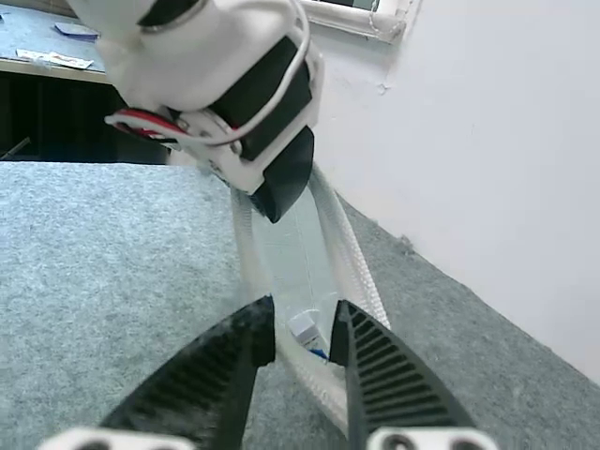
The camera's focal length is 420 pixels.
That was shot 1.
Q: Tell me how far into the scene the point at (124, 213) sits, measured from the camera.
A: 40.2 cm.
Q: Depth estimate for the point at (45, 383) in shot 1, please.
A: 24.7 cm.
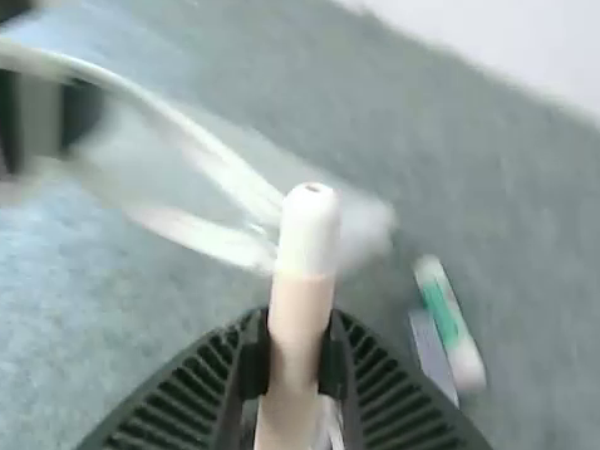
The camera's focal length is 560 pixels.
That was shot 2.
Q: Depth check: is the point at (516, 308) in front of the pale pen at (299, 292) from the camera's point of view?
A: No.
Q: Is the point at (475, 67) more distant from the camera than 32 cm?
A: Yes.
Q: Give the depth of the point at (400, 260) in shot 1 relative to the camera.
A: 45.7 cm.
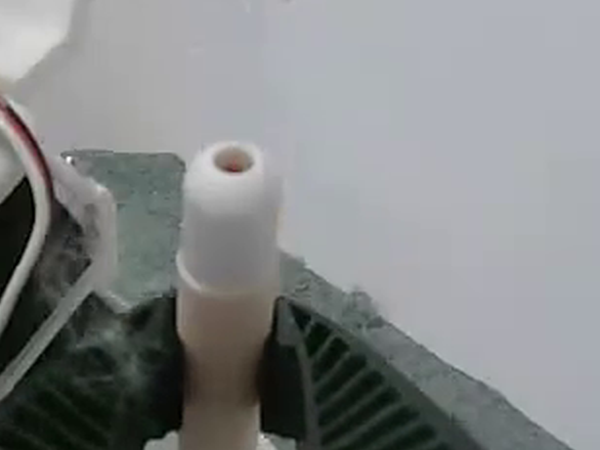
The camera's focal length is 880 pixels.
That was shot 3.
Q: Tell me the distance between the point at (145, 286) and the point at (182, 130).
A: 23.0 cm.
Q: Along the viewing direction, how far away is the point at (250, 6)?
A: 62.1 cm.
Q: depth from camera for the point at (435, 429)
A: 10.0 cm.
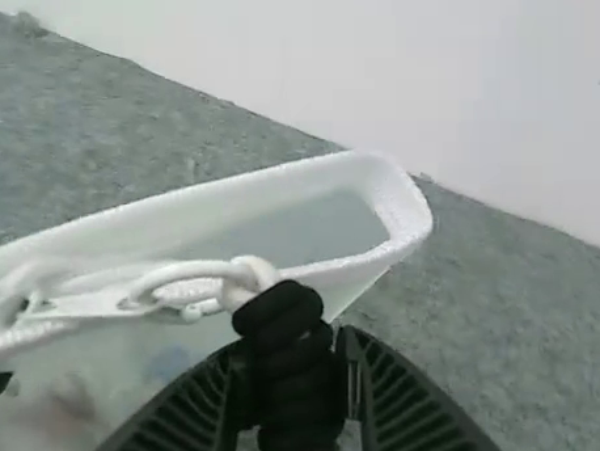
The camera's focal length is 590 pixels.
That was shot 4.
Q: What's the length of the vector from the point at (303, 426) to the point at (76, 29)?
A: 52.4 cm.
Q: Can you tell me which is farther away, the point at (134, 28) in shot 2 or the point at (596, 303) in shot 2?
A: The point at (134, 28) in shot 2.
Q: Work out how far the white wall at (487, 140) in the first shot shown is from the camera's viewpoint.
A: 46.6 cm.
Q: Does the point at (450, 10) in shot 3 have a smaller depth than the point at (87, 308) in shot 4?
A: No.
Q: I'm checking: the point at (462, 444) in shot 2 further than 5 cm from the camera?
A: Yes.
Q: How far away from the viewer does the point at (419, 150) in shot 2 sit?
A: 48.3 cm.
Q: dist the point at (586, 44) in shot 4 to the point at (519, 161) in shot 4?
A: 10.3 cm.
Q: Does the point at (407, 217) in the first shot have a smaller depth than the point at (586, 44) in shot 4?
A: No.
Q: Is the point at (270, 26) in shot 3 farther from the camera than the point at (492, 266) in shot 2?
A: Yes.
